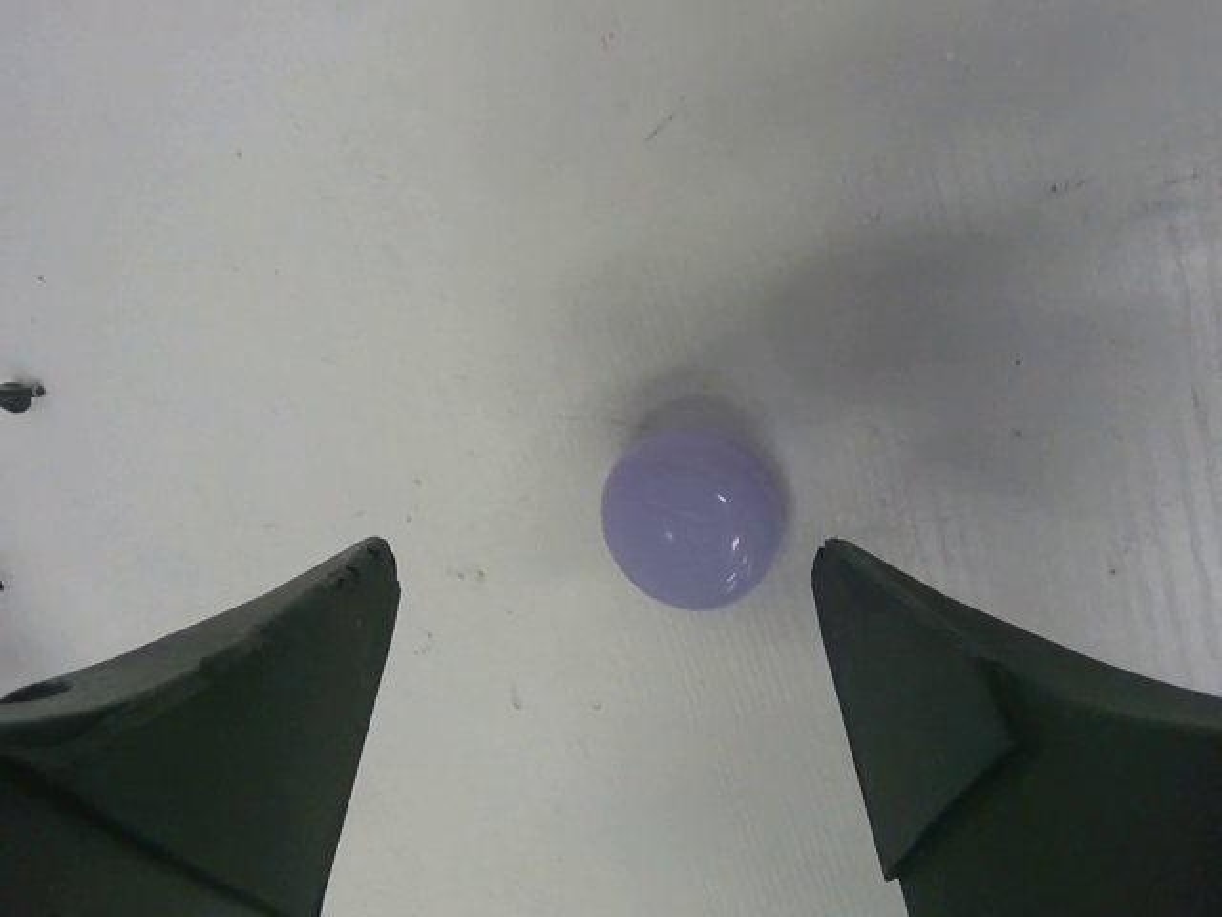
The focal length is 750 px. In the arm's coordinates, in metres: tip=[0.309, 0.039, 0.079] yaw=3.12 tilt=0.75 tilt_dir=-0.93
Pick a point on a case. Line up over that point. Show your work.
Case: at (692, 526)
Spot straight below the gripper: (693, 490)
Gap right in the picture ~ 0.000 m
Gap up in the picture ~ -0.010 m
Picture right, in the arm's axes = (cos(yaw), sin(yaw)) = (cos(3.12), sin(3.12)) = (-1.000, 0.022)
Picture up, in the arm's axes = (-sin(yaw), cos(yaw)) = (-0.022, -1.000)
Move = gap right * picture right + gap up * picture up = 0.000 * (-1.000, 0.022) + (-0.010) * (-0.022, -1.000) = (0.000, 0.010) m
Target = tip + move = (0.309, 0.039) + (0.000, 0.010) = (0.309, 0.049) m
Length of the move = sqrt(0.000**2 + 0.010**2) = 0.010 m
Already lined up (within 0.02 m)? 0.010 < 0.02, so yes
